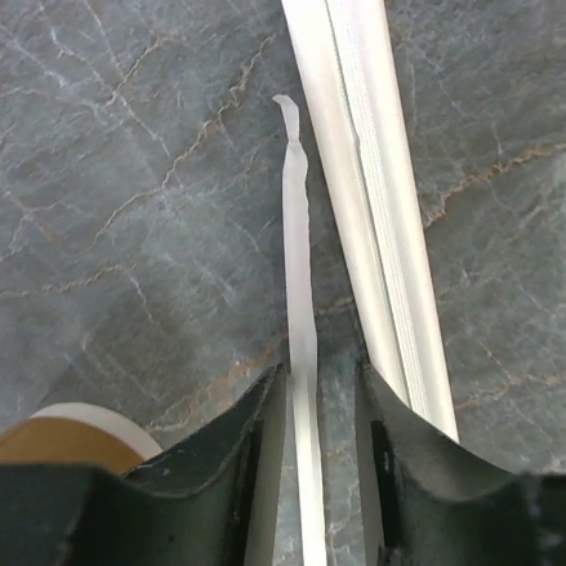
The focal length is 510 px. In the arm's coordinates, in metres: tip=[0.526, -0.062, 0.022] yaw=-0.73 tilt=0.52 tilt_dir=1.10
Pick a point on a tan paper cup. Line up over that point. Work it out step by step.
Tan paper cup: pixel (66, 432)
Where the gripper would land: (321, 366)
Offset right in the picture ~ -0.077 m
Offset up in the picture ~ -0.019 m
Picture right, in the arm's axes = (cos(yaw), sin(yaw)) = (cos(-0.73), sin(-0.73)) = (0.745, -0.667)
Picture up, in the arm's axes = (-sin(yaw), cos(yaw)) = (0.667, 0.745)
Move = offset right * picture right + offset up * picture up = -0.077 * (0.745, -0.667) + (-0.019) * (0.667, 0.745) = (-0.070, 0.037) m
Goal = tip + move = (0.526, -0.062) + (-0.070, 0.037) = (0.456, -0.025) m
Distance to move = sqrt((-0.070)**2 + 0.037**2) = 0.079 m
Lined up to begin with (within 0.02 m)? 0.079 >= 0.02, so no
